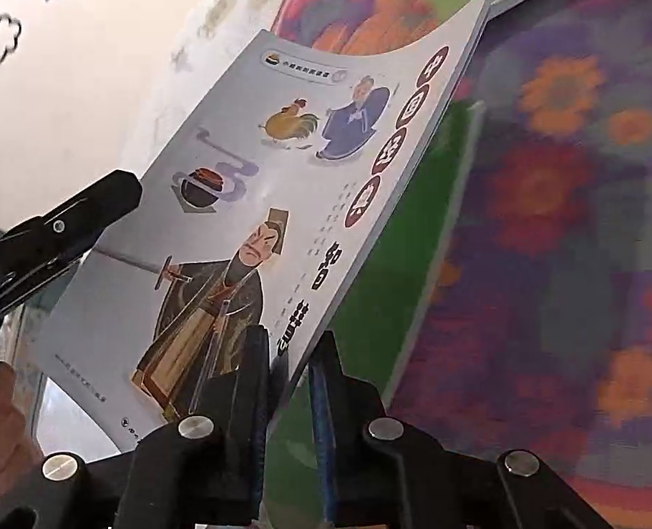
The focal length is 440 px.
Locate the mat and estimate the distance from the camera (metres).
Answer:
(636, 224), 0.116 metres

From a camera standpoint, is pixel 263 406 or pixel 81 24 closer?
pixel 263 406

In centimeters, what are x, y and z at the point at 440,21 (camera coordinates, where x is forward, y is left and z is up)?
(19.7, -6.2, 12.3)

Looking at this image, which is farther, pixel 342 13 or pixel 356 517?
pixel 342 13

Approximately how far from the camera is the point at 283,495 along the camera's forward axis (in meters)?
0.19

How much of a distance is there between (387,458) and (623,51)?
16.3 centimetres

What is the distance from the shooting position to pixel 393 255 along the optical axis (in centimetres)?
19.0

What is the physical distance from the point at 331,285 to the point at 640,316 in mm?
98

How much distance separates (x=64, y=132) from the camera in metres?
1.21

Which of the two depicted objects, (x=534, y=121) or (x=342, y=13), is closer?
(x=534, y=121)

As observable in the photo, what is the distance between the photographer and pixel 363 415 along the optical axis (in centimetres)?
8.5

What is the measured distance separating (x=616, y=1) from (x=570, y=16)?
0.079ft

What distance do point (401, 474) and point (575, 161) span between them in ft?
0.41

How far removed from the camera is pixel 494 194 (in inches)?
6.36

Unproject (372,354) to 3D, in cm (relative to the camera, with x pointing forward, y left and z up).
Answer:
(18.0, -2.0, -3.7)

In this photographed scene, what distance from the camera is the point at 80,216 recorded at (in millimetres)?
138

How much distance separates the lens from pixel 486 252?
158mm

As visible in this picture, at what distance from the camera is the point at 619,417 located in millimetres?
108

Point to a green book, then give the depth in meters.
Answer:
[393, 281], 0.185 meters
